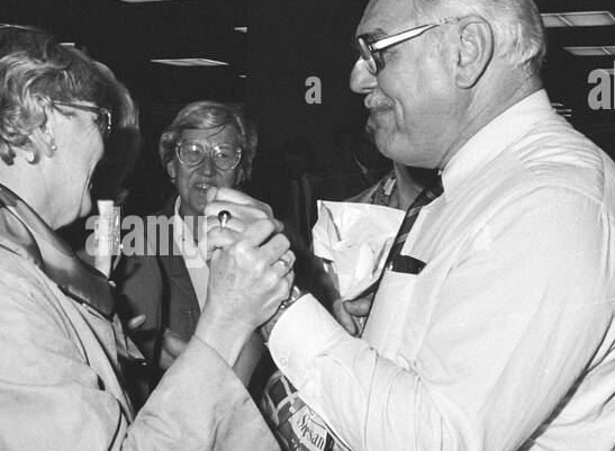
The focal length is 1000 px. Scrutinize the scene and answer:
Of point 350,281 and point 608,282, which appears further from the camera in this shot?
point 350,281

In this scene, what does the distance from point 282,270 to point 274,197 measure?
4175mm

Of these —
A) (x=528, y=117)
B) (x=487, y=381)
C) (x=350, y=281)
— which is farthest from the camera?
(x=350, y=281)

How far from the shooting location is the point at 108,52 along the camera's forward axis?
13.2 m

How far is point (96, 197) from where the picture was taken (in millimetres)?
1673

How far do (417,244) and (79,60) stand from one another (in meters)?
0.62

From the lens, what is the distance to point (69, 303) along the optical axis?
1380 millimetres

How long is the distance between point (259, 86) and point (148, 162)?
1.93 meters

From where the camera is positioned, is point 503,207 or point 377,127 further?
point 377,127

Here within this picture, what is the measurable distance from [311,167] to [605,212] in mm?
5754

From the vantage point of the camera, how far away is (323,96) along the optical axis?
780cm

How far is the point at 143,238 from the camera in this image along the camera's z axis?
301 centimetres

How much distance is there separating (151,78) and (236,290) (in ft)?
49.4

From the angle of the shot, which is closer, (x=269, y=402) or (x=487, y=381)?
(x=487, y=381)

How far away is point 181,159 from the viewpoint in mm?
3303

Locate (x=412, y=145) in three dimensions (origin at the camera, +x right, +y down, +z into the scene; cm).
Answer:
(17, -13, 172)

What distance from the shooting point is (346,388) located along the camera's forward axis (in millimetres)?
1348

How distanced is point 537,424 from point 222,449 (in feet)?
1.40

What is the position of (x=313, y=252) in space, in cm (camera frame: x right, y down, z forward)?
(1, 6, 211)

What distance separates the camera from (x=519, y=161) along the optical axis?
155cm

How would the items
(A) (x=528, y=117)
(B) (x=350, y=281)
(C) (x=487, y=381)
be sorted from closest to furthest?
(C) (x=487, y=381)
(A) (x=528, y=117)
(B) (x=350, y=281)

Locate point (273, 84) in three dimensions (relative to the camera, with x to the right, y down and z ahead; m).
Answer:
(-0.28, -1.10, 8.01)

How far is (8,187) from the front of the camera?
144 cm
